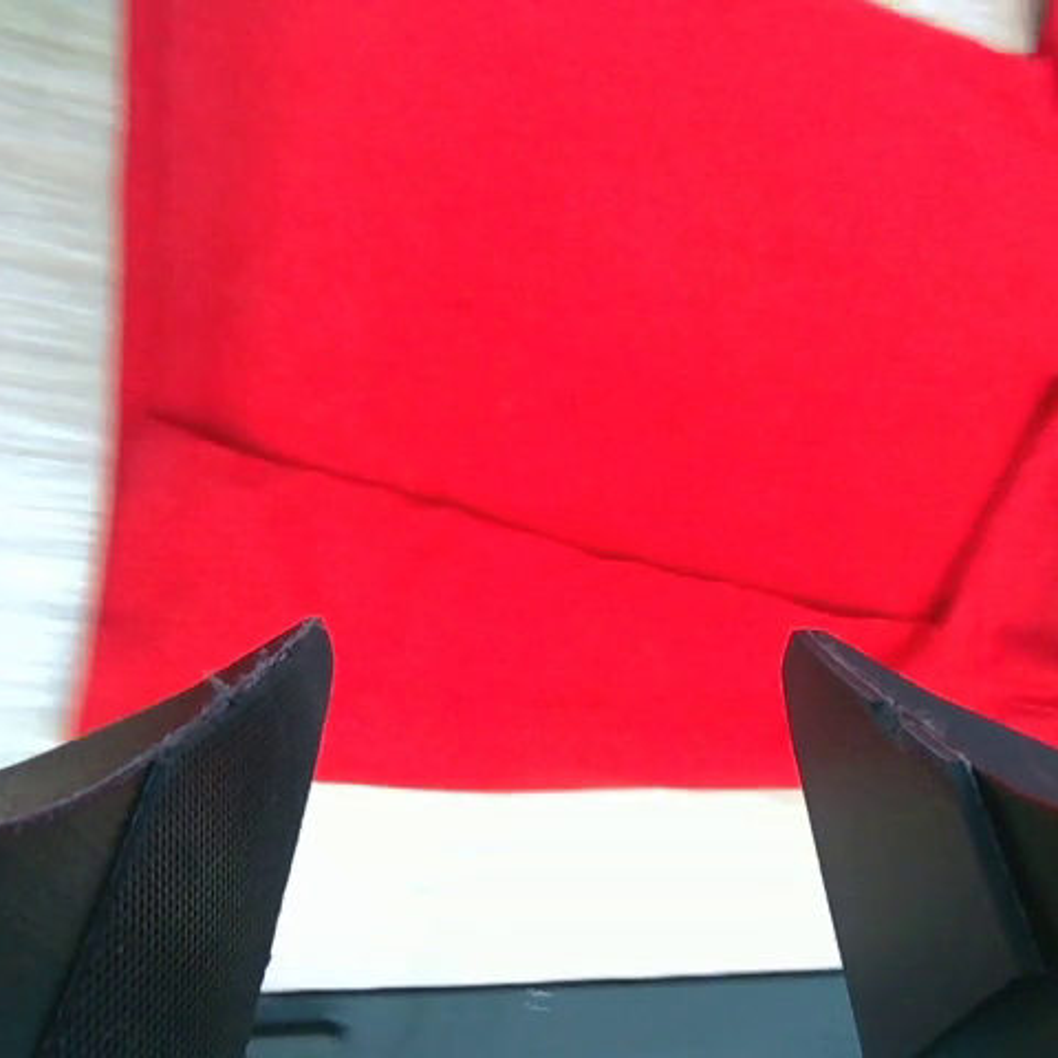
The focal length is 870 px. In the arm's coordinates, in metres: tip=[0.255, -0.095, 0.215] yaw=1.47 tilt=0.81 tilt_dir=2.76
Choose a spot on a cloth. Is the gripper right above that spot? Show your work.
Cloth: pixel (585, 351)
Spot straight below the gripper: (427, 526)
Error right in the picture ~ 0.064 m
Error up in the picture ~ 0.070 m
Picture right, in the arm's axes = (cos(yaw), sin(yaw)) = (cos(1.47), sin(1.47)) = (0.101, 0.995)
Picture up, in the arm's axes = (-sin(yaw), cos(yaw)) = (-0.995, 0.101)
Move = error right * picture right + error up * picture up = 0.064 * (0.101, 0.995) + 0.070 * (-0.995, 0.101) = (-0.063, 0.071) m
Goal = tip + move = (0.255, -0.095) + (-0.063, 0.071) = (0.192, -0.024) m
Length of the move = sqrt((-0.063)**2 + 0.071**2) = 0.095 m
Lined up (within 0.02 m)? 0.095 >= 0.02, so no
